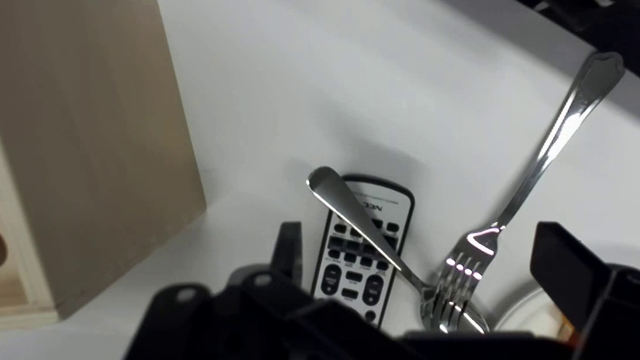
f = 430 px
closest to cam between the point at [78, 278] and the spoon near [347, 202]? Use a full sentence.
The point at [78, 278] and the spoon near [347, 202] differ in depth, and the closer of them is the point at [78, 278].

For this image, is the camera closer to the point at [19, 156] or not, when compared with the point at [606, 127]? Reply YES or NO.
YES.

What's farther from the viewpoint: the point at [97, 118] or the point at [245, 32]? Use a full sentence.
In terms of distance to the camera, between the point at [97, 118] and the point at [245, 32] the larger belongs to the point at [245, 32].

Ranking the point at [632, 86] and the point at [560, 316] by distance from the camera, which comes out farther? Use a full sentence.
Given the point at [632, 86] and the point at [560, 316], the farther one from the lens is the point at [560, 316].

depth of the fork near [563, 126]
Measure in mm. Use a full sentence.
The photo places the fork near [563, 126] at a depth of 256 mm.

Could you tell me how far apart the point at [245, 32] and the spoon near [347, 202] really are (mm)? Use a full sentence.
From the point at [245, 32] to the spoon near [347, 202] it is 122 mm.

